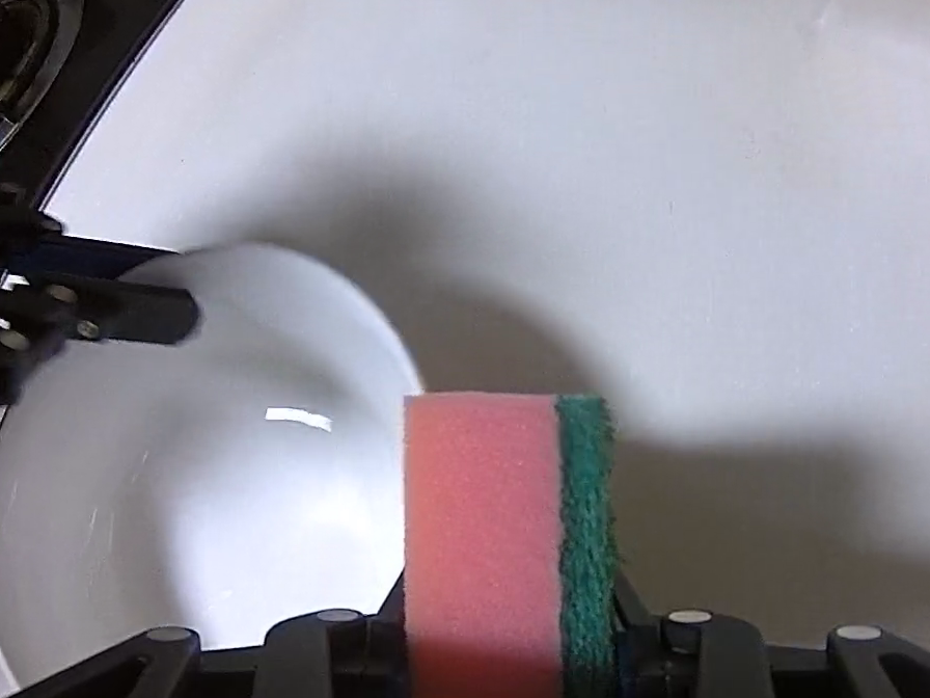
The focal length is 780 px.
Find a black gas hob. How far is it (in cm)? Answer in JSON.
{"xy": [52, 49], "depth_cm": 38.9}
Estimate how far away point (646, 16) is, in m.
0.317
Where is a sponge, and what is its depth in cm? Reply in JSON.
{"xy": [508, 476], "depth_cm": 10.7}
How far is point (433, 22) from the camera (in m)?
0.338
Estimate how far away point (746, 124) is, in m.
0.289
